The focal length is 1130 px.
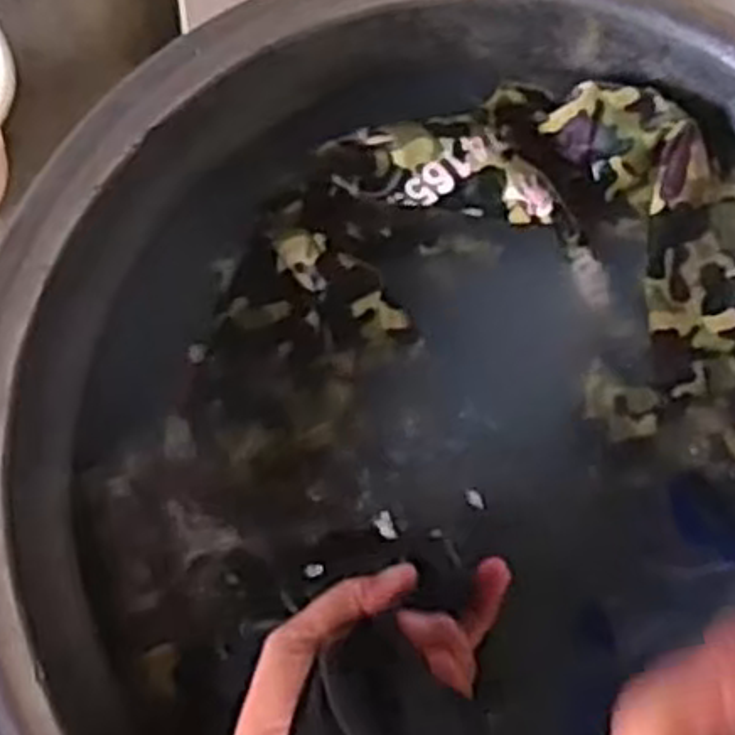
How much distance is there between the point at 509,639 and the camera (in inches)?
29.32

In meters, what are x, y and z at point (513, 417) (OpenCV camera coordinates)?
(0.098, 0.032, 0.772)

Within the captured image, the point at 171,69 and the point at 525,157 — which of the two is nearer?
the point at 171,69

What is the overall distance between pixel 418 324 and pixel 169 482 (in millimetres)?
199

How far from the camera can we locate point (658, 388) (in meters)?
0.782

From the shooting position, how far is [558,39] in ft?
2.701

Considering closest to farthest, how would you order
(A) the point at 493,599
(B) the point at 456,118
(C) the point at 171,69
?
(A) the point at 493,599 < (C) the point at 171,69 < (B) the point at 456,118

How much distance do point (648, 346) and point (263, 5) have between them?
352 mm

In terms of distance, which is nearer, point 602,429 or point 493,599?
point 493,599

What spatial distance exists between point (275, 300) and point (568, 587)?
27.1 centimetres

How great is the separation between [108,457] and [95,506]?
32 millimetres

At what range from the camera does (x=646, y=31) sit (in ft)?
2.536

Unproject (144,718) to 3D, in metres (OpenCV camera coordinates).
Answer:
(-0.137, 0.213, 0.718)

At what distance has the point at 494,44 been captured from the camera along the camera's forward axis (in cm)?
81.0

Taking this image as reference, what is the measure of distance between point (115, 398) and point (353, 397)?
0.521 feet

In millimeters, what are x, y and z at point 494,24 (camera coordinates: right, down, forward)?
(92, -249, 801)

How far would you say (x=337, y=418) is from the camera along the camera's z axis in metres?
0.772

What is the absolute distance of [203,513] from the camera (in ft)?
2.475

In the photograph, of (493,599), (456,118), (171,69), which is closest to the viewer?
(493,599)

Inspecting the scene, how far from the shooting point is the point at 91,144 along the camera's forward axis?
0.709 m

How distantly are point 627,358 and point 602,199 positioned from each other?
119 millimetres

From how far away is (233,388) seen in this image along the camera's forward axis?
2.535 ft
